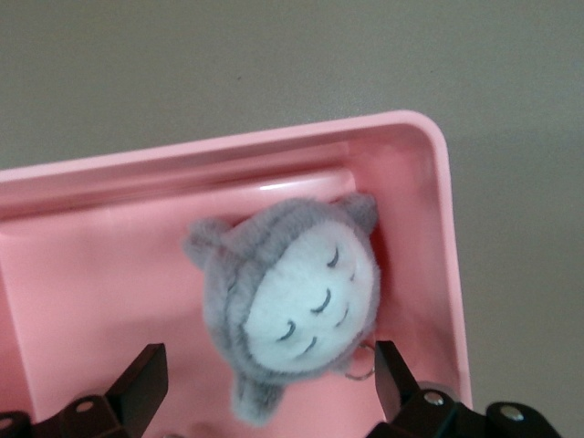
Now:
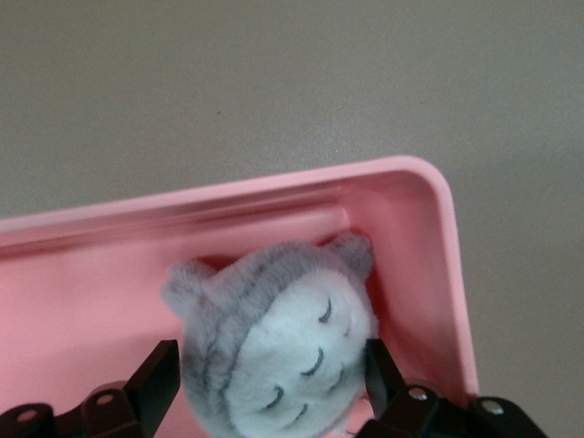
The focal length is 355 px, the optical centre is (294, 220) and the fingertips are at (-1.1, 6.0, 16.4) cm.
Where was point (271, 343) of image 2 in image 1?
[284, 284]
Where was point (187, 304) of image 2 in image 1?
[208, 254]
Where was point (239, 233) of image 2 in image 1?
[253, 193]
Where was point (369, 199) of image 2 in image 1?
[374, 159]
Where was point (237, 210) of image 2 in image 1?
[251, 170]
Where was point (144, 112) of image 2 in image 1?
[169, 76]
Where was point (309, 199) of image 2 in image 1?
[318, 162]
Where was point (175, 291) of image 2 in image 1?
[196, 244]
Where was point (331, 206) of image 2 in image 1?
[339, 169]
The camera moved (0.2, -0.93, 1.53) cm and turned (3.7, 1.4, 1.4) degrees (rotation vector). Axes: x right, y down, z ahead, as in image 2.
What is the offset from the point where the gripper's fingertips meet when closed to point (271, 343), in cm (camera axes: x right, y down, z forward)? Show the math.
Same point in image 1: (284, 284)
Lens distortion: small
Without the rotation = (284, 284) rotated by (-3.7, -1.4, -1.4) degrees = (277, 308)
Parallax in y = 308 - 343 = -35 px
Pixels from centre = 308 - 220 = 88 px
Depth = (focal length * move down - pixels from centre * move ahead) / parallax = (355 * (-0.93) - 88 * 1.53) / (-35) = (-330.15 - 134.64) / (-35) = -464.79 / (-35) = 13.3 cm
Right of the camera = (x - centre x) * depth / focal length = (271 - 294) * 13.3 / 355 = -0.9 cm
Down from the camera = (y - centre y) * depth / focal length = (343 - 220) * 13.3 / 355 = 4.6 cm
Offset = (right, down, depth) - fingertips = (-0.9, 4.6, 13.3) - (-1.1, 6.0, 16.4) = (0.2, -1.4, -3.1) cm
Between the fingers? maybe
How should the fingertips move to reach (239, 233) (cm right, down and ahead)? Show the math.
Same point in image 1: (253, 193)
Lens distortion: small
Without the rotation = (253, 193) rotated by (-3.7, -1.4, -1.4) degrees = (244, 217)
Parallax in y = 217 - 233 = -16 px
Pixels from centre = 217 - 220 = -3 px
Depth = (focal length * move down - pixels from centre * move ahead) / parallax = (355 * (-0.93) - (-3) * 1.53) / (-16) = (-330.15 - (-4.59)) / (-16) = -325.56 / (-16) = 20.3 cm
Right of the camera = (x - centre x) * depth / focal length = (239 - 294) * 20.3 / 355 = -3.1 cm
Down from the camera = (y - centre y) * depth / focal length = (233 - 220) * 20.3 / 355 = 0.7 cm
Offset = (right, down, depth) - fingertips = (-3.1, 0.7, 20.3) - (-1.1, 6.0, 16.4) = (-2.0, -5.3, 3.9) cm
Between the fingers? no
